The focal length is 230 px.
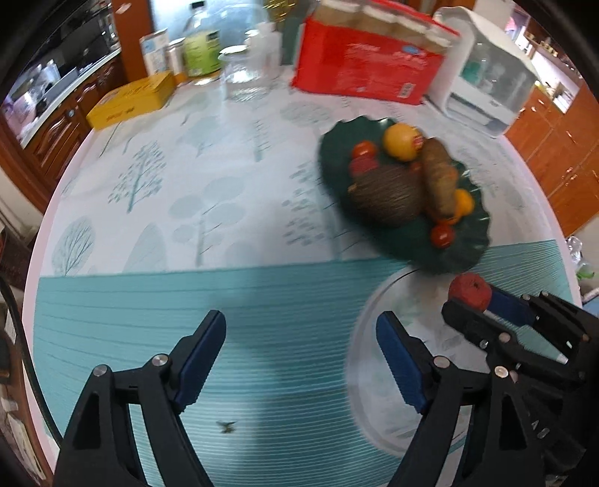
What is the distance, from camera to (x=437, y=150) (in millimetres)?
201

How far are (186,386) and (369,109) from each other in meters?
0.448

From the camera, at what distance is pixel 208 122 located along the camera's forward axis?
11.41 inches

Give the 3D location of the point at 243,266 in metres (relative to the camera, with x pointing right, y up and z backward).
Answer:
(-0.049, -0.011, -0.202)

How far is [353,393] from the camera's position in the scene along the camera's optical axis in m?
0.163

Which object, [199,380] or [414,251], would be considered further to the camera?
[414,251]

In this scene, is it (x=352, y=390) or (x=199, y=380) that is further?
(x=352, y=390)

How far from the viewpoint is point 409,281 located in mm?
210

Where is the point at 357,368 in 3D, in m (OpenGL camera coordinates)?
(0.050, -0.097, -0.173)

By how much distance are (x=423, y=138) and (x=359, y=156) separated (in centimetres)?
9.5

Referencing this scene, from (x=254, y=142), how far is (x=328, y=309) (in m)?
0.225

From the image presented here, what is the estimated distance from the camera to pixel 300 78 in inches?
12.74

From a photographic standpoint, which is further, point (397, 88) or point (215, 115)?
point (397, 88)

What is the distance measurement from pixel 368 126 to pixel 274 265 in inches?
9.32

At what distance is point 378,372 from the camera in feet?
0.564

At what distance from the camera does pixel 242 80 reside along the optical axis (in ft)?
0.958

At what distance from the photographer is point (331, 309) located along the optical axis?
193 millimetres

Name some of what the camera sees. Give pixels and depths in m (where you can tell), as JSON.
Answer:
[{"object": "plate", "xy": [468, 251], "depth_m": 0.212}, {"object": "white appliance", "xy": [487, 86]}, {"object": "glass", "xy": [243, 79]}, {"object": "red box", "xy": [367, 71], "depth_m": 0.298}, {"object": "red fruit", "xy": [470, 290], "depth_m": 0.113}, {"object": "yellow tin", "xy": [131, 99], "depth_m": 0.271}]
